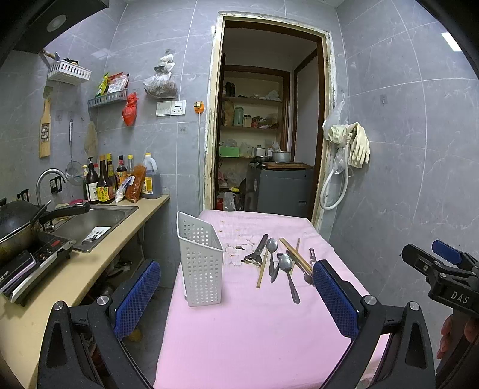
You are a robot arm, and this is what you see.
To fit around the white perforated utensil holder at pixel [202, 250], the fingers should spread 7.0 centimeters.
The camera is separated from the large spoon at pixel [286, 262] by 46.1 centimeters.
